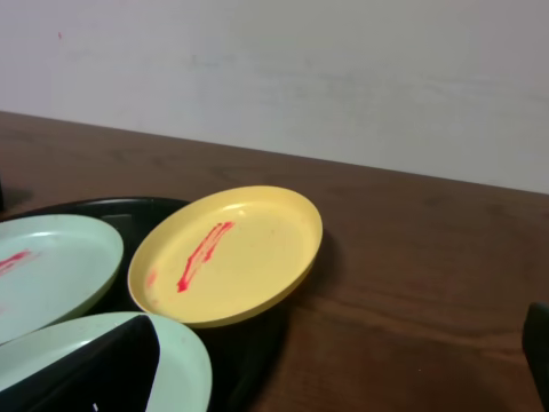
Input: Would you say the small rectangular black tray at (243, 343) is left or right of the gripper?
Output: left
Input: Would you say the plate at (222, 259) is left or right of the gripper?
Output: left
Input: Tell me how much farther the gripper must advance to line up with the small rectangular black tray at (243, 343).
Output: approximately 15.1 cm
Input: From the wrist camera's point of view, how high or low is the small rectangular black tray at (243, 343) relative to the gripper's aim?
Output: down by 15.4 cm
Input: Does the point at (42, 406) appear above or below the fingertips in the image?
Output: below
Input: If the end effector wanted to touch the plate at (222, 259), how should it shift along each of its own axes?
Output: left by 10.6 cm, down by 12.8 cm, forward by 23.5 cm
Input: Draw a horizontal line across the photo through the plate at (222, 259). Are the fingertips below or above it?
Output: below
